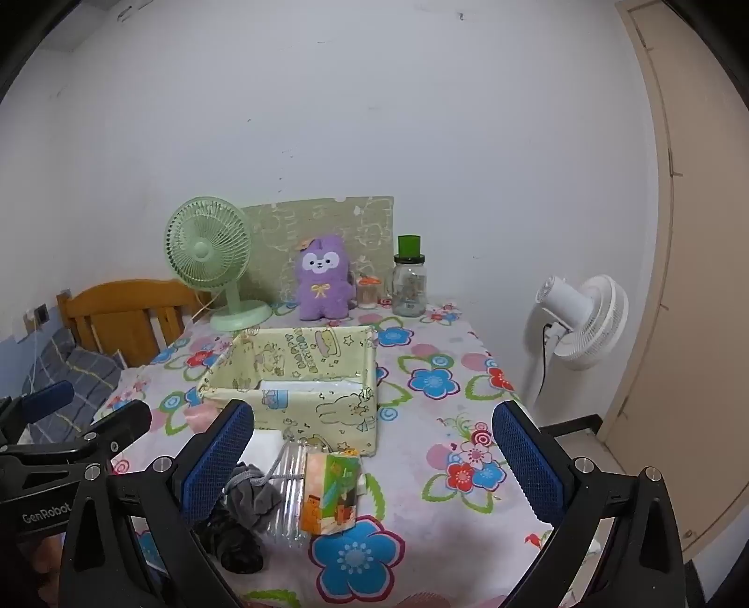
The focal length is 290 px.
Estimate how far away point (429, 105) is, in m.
0.600
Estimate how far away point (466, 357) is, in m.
0.499
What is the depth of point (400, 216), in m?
0.725
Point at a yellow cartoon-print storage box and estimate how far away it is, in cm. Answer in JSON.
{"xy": [334, 419], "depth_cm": 27.5}
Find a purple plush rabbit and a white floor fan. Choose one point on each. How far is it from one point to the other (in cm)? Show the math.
Purple plush rabbit: at (323, 292), depth ≈ 65.9 cm
White floor fan: at (591, 313), depth ≈ 60.7 cm
Gap across the image ≈ 69.8 cm
Depth gap = 65.9 - 60.7 = 5.2 cm
Total distance = √(gap across the image² + depth gap²) = √(69.8² + 5.2²) = 70.0 cm
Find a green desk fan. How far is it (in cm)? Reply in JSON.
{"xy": [206, 237], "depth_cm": 51.1}
